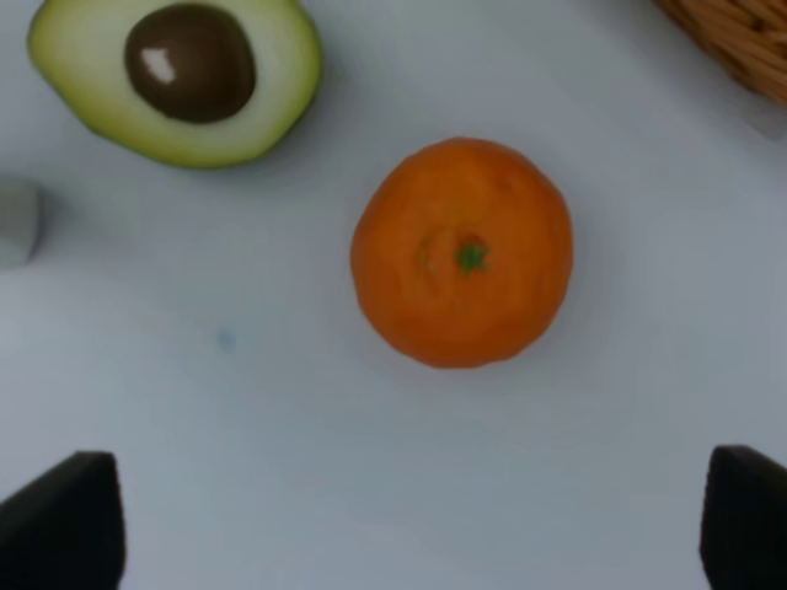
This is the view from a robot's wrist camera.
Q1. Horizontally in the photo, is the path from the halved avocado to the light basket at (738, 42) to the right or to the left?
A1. Right.

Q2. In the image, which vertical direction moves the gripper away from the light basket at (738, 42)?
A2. Down.

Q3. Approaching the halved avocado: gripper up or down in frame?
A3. Up.

